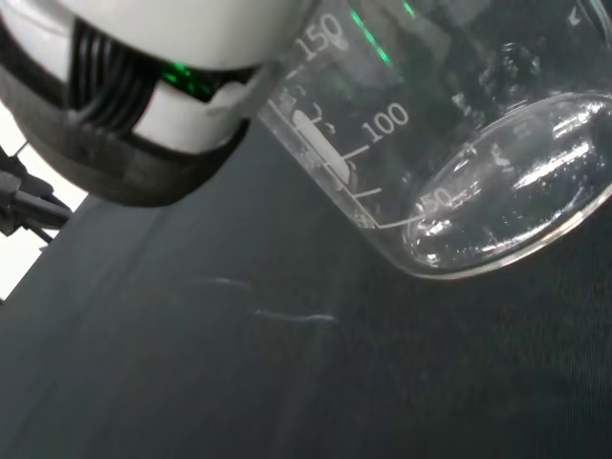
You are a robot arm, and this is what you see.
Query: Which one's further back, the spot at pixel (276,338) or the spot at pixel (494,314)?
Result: spot at pixel (276,338)
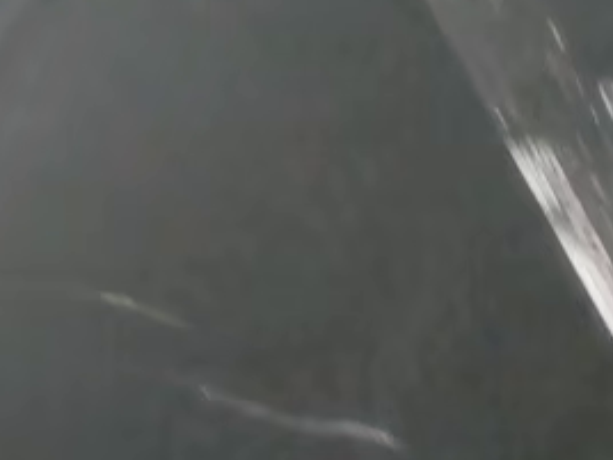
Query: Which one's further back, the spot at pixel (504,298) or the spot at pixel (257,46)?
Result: spot at pixel (257,46)
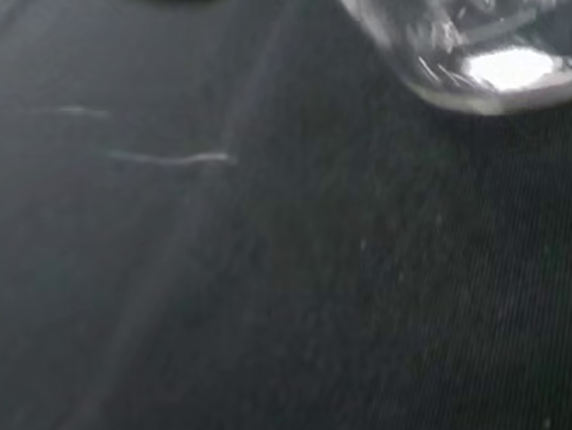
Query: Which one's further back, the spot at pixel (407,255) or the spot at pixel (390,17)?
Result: spot at pixel (390,17)
